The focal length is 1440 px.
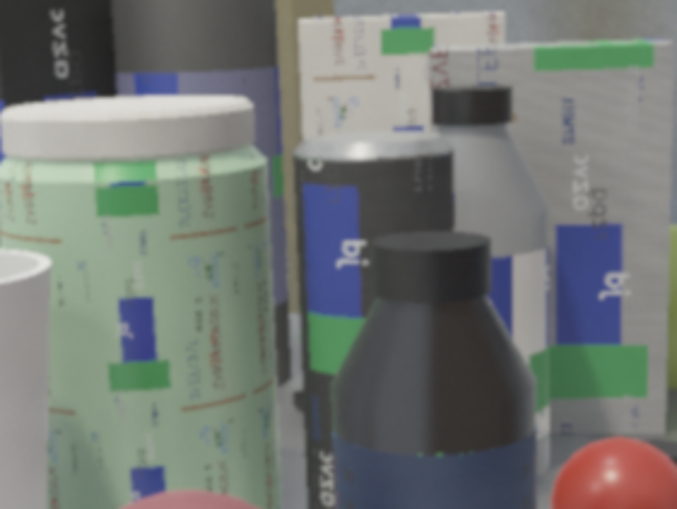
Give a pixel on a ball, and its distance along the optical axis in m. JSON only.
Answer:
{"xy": [620, 507], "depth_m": 0.424}

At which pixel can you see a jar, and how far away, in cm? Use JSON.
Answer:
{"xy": [148, 300], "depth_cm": 44.0}

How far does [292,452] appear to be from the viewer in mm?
584

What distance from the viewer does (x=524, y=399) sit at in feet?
1.16

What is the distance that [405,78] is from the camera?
2.218 feet

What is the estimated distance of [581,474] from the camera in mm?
434

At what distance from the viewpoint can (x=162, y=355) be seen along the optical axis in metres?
0.44

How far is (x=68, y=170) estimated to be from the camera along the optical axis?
439 millimetres

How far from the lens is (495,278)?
1.708 feet

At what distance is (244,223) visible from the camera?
17.98 inches
